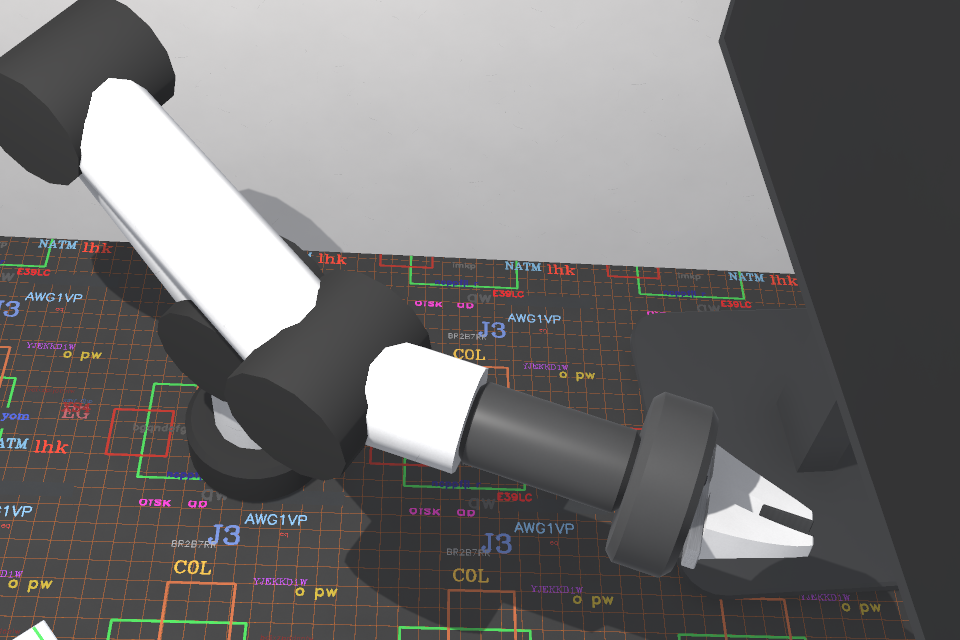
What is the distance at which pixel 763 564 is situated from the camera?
78.0cm

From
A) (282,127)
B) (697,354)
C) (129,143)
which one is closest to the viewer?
(129,143)

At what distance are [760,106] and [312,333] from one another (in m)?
0.411

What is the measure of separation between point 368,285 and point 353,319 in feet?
0.070

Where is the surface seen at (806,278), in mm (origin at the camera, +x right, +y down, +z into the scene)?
(201, -26, 773)

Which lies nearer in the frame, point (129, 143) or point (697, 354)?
point (129, 143)

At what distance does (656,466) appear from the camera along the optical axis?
1.762ft

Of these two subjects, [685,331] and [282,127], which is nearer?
[685,331]

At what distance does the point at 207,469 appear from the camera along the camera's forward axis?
2.532 feet

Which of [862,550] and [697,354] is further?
[697,354]

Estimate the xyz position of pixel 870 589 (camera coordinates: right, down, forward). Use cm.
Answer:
(24.3, 16.8, 78.2)

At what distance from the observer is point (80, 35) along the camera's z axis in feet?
2.031

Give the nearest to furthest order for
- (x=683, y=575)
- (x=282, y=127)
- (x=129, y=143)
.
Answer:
1. (x=129, y=143)
2. (x=683, y=575)
3. (x=282, y=127)

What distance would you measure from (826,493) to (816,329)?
0.402 ft

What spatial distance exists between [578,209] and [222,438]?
44.8 cm

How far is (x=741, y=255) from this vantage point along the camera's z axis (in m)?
1.159

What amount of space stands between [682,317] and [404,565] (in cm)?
27.5

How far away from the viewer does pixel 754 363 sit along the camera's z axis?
877 mm

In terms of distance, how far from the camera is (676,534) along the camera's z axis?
0.537 meters

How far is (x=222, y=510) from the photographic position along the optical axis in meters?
0.783

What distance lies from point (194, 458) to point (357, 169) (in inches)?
14.31

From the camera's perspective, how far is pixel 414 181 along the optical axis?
1.078 metres

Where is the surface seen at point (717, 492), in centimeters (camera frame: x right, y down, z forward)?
(10.9, 7.9, 57.9)
